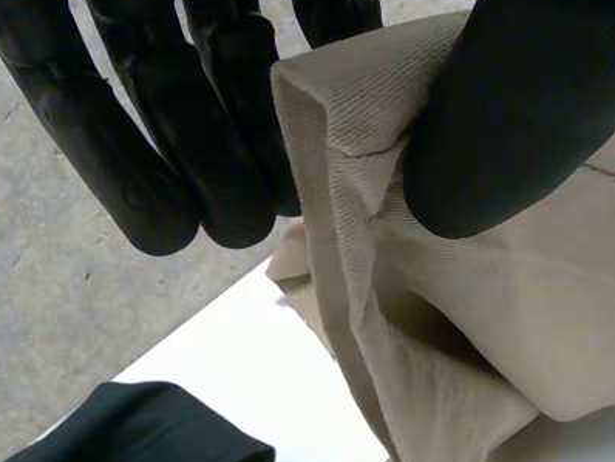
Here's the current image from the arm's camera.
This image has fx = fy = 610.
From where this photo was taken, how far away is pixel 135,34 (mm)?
121 millimeters

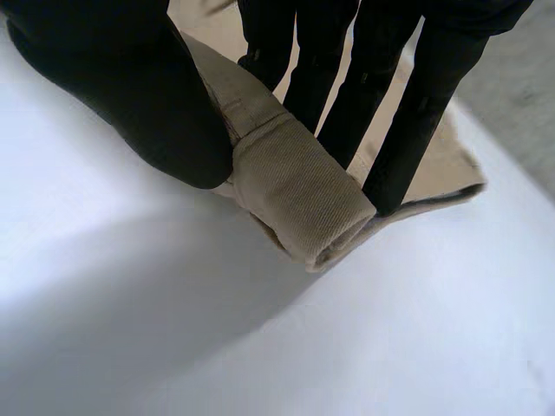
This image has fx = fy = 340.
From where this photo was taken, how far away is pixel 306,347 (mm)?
186 millimeters

